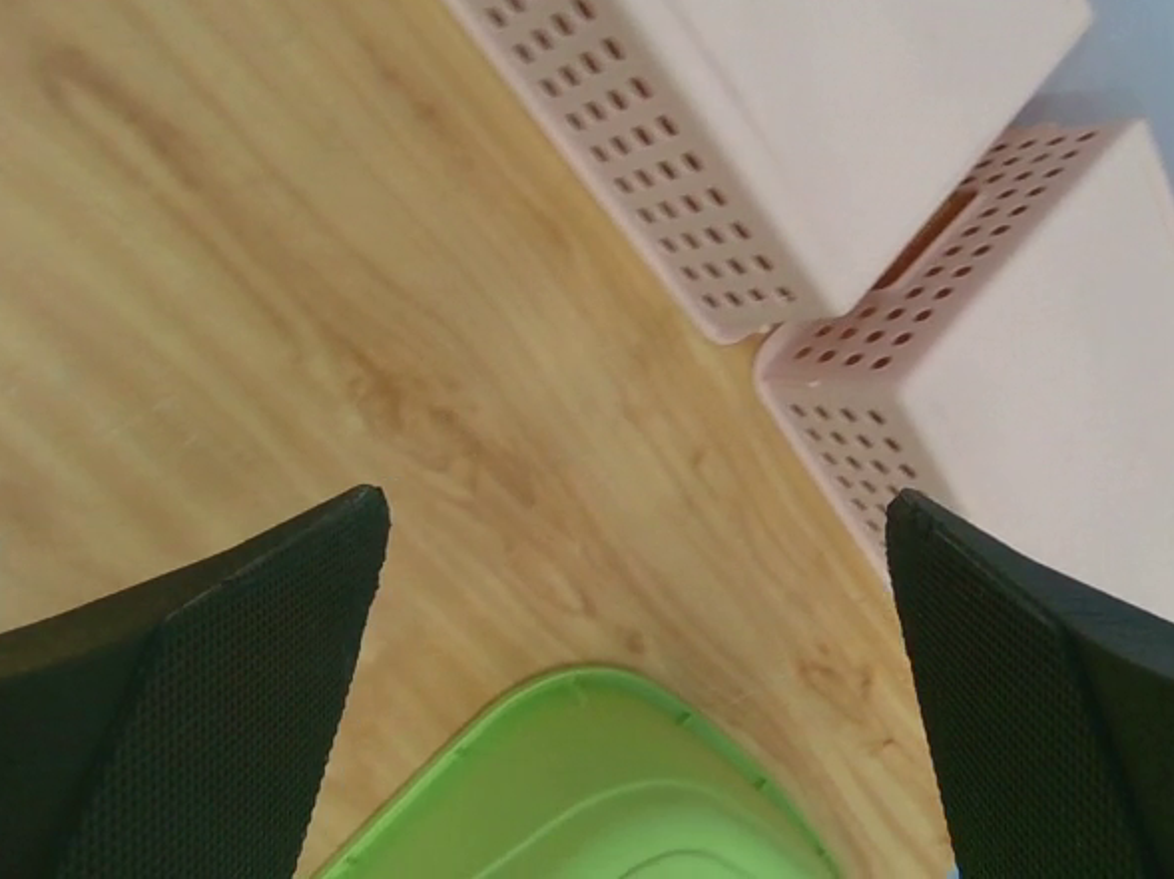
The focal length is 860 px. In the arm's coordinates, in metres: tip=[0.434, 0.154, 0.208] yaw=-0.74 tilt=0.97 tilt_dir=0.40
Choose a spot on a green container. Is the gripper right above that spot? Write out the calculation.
Green container: pixel (590, 784)
Spot straight below the gripper: (385, 440)
Gap right in the image: about 0.057 m
Gap up in the image: about -0.117 m
Image right, in the arm's axes = (cos(yaw), sin(yaw)) = (cos(-0.74), sin(-0.74)) = (0.738, -0.674)
Image up, in the arm's axes = (-sin(yaw), cos(yaw)) = (0.674, 0.738)
Move = gap right * image right + gap up * image up = 0.057 * (0.738, -0.674) + (-0.117) * (0.674, 0.738) = (-0.037, -0.125) m
Goal = tip + move = (0.434, 0.154) + (-0.037, -0.125) = (0.397, 0.029) m
Length of the move = sqrt((-0.037)^2 + (-0.125)^2) = 0.130 m
Lined up (within 0.02 m)? 0.130 >= 0.02, so no
